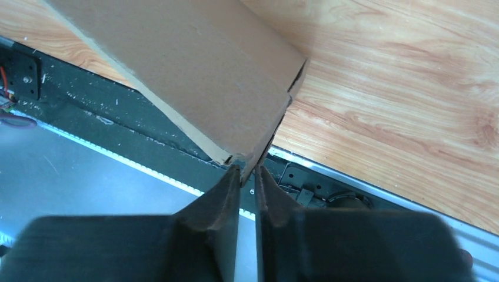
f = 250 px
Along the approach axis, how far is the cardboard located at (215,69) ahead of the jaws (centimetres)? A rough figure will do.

5 centimetres

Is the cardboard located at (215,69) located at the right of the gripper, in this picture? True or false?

false

